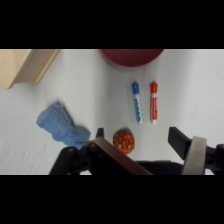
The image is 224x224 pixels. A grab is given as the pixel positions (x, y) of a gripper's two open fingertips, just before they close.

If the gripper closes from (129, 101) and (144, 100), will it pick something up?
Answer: Yes

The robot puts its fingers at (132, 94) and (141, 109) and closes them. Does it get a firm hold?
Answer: No

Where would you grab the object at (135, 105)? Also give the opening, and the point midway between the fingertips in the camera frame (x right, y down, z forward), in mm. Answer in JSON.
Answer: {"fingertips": [[130, 105], [144, 103]], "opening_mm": 40, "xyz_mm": [74, -27, 357]}

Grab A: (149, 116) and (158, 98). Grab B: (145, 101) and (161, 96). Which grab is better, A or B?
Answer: B

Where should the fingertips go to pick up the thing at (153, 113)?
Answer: [[146, 104], [159, 103]]

